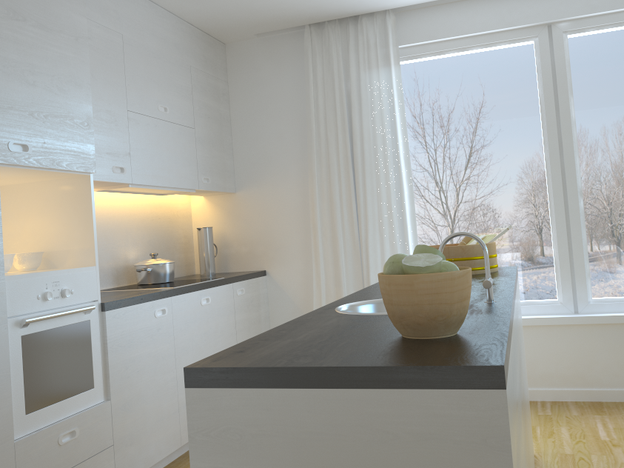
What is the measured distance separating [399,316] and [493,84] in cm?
346

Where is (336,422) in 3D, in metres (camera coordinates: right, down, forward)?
(0.04, 0.34, 1.19)

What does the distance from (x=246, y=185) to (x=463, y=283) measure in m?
3.68

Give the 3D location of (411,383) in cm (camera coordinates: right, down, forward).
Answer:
(17, 26, 115)

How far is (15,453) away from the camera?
96.2 inches

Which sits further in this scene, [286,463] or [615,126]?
[615,126]

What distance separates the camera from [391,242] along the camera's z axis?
452 cm

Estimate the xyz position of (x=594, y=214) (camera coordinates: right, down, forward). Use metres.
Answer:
(1.83, -0.13, 4.31)

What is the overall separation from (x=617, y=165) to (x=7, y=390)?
12.3 ft

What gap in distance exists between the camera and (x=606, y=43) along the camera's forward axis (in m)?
4.26

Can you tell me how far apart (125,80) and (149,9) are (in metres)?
0.59

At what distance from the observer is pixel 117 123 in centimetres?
354

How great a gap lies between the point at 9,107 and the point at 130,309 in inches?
45.2

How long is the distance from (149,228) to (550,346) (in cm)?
278

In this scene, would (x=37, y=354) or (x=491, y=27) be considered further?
(x=491, y=27)

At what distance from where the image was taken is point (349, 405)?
1.19 m

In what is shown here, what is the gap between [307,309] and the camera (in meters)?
4.82

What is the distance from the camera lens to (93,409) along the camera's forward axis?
2.89 metres

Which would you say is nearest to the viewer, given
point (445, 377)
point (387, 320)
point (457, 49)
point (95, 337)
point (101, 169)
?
point (445, 377)

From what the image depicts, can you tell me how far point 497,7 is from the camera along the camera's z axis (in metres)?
4.37

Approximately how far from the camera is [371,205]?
456cm

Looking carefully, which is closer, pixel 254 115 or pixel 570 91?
pixel 570 91

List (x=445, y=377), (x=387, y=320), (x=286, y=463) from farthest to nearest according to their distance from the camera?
1. (x=387, y=320)
2. (x=286, y=463)
3. (x=445, y=377)
